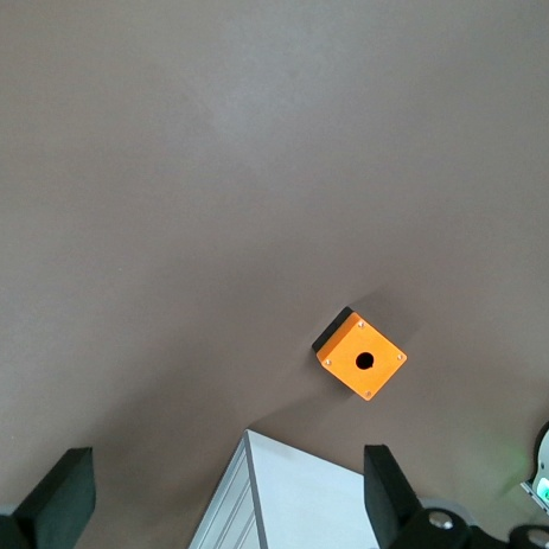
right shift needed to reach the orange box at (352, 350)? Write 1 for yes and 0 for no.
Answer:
1
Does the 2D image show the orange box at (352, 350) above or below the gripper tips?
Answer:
above
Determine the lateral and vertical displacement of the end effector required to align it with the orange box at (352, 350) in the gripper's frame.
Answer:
right: 4.8 in and down: 2.2 in
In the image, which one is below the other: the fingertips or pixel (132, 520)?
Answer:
pixel (132, 520)
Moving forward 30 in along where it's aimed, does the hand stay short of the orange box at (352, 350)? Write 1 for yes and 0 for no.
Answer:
0
